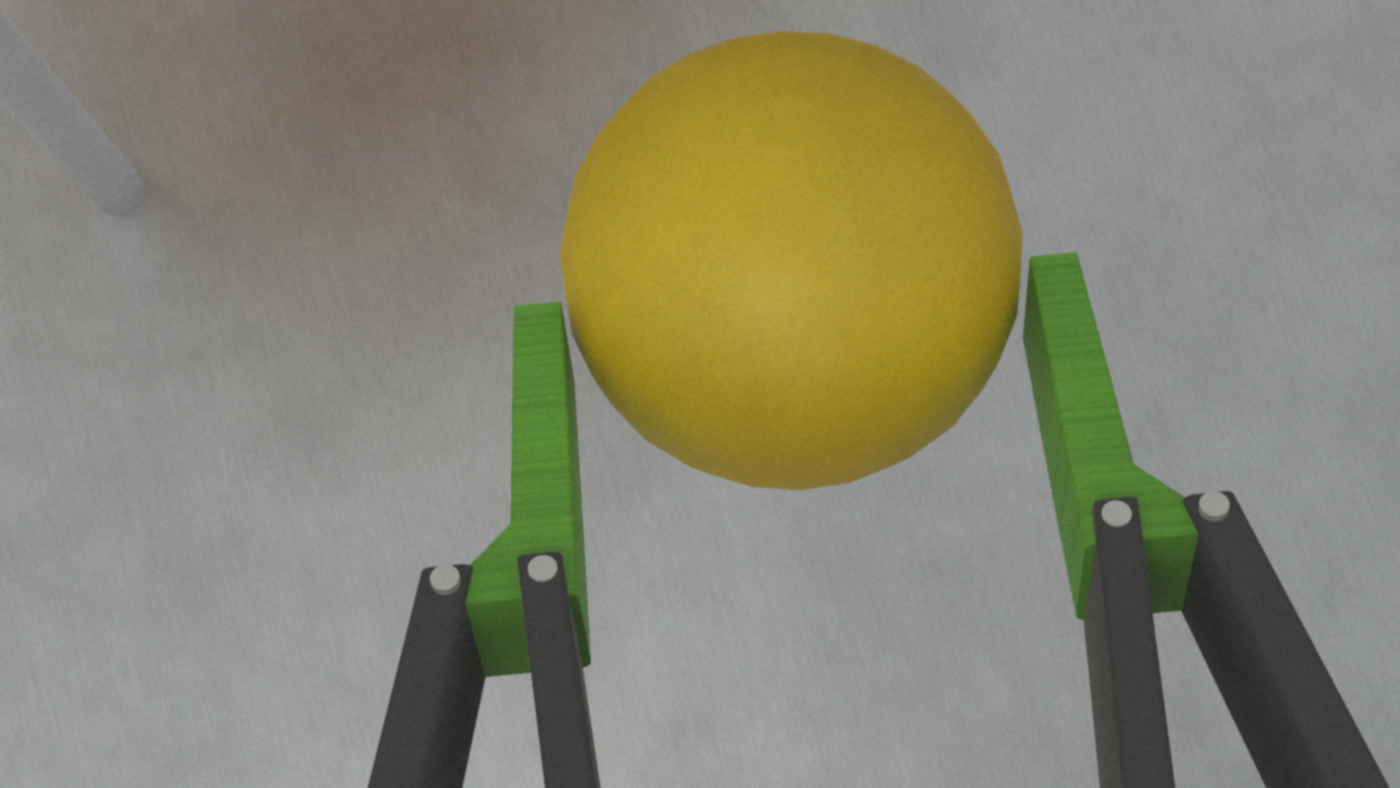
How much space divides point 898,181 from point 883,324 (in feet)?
0.075

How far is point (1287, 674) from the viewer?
14.42 inches

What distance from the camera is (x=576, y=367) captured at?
1.329 metres

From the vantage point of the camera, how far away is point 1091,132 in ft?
4.426

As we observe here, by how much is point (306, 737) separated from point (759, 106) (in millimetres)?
945

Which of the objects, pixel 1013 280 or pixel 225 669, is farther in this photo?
pixel 225 669

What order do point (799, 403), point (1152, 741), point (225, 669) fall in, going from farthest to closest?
point (225, 669) > point (799, 403) > point (1152, 741)

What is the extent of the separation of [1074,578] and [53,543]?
1003 millimetres

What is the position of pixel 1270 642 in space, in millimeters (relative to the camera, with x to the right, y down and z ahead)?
(84, 37, 369)

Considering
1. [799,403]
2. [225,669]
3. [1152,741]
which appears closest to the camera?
[1152,741]

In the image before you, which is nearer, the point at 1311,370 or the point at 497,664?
the point at 497,664

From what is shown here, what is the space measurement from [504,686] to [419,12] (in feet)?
1.225

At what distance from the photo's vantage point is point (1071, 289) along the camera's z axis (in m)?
0.411

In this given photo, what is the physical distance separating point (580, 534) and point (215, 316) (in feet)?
3.174

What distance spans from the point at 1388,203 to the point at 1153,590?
0.994 m

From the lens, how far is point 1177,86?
1.353 meters

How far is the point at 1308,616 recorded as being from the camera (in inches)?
50.82

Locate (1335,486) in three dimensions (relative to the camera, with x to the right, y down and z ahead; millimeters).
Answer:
(332, 48, 1305)

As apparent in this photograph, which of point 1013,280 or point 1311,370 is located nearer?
point 1013,280

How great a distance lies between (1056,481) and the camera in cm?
40.8

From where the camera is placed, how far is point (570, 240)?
1.356ft

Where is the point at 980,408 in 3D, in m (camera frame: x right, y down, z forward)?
(0.148, 0.008, 1.319)

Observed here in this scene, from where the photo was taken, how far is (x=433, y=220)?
134.9 cm
